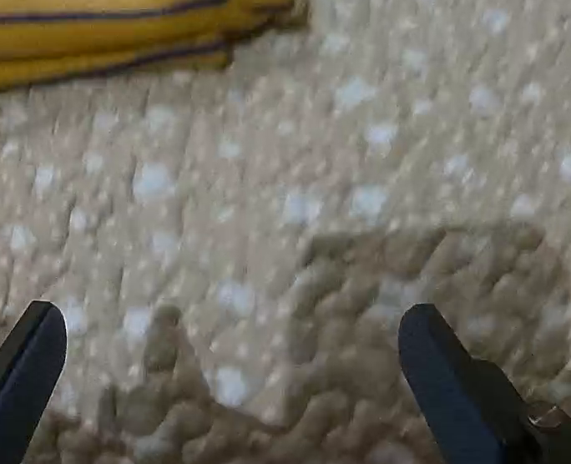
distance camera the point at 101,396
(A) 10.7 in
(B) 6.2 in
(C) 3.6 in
B
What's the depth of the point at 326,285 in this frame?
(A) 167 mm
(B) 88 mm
A
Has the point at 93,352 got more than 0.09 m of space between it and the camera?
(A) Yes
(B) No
A
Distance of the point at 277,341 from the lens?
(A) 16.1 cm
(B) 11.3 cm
A
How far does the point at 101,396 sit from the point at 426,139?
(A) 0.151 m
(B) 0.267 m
A
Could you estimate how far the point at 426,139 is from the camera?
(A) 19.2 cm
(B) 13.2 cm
A
